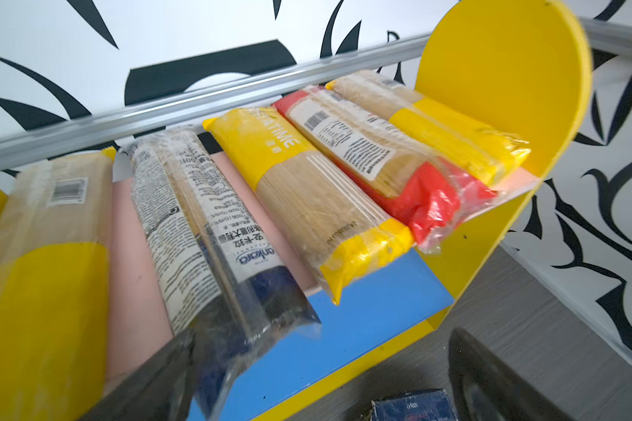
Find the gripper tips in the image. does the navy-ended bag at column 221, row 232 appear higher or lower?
higher
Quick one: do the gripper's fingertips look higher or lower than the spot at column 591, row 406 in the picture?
higher
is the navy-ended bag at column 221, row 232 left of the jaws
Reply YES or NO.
YES
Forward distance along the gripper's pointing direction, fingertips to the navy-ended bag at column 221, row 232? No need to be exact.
roughly 10 cm
